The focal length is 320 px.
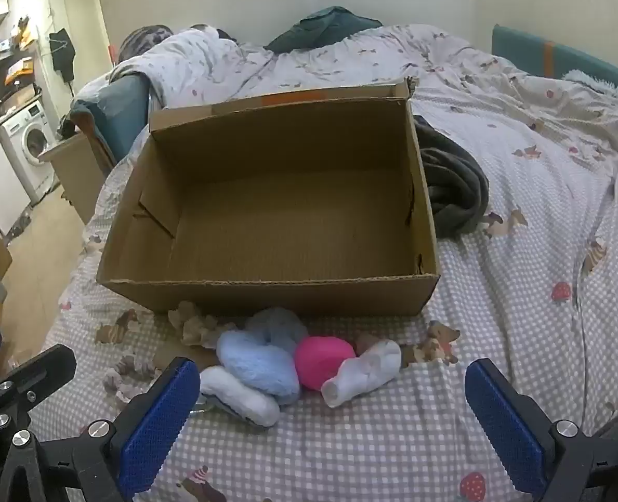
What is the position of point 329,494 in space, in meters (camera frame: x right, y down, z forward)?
(0.010, 0.154, 0.159)

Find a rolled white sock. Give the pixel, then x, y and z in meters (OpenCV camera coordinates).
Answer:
(365, 373), at (0.038, 0.084, 0.205)

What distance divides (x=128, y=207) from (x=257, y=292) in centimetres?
17.4

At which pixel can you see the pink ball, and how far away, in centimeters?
(324, 360), 21.2 centimeters

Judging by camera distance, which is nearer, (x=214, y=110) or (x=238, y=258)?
(x=238, y=258)

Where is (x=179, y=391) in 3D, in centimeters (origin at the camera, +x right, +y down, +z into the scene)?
(-4.3, 4.5, 9.1)

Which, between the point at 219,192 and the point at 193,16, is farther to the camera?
the point at 193,16

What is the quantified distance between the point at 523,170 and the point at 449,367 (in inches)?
13.95

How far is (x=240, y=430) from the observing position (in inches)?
7.89

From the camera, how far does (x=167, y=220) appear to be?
353 millimetres

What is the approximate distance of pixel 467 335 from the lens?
236 mm

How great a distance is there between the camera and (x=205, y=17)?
4.219ft

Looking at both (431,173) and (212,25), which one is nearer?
(431,173)

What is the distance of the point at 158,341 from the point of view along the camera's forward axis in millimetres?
285

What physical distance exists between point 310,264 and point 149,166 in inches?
8.20

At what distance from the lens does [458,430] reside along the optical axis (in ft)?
0.581

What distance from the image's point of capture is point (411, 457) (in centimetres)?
17.0

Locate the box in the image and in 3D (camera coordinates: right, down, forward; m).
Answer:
(285,295), at (-0.017, 0.032, 0.227)

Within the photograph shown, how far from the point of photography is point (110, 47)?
1.304m

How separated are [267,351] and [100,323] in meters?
0.239
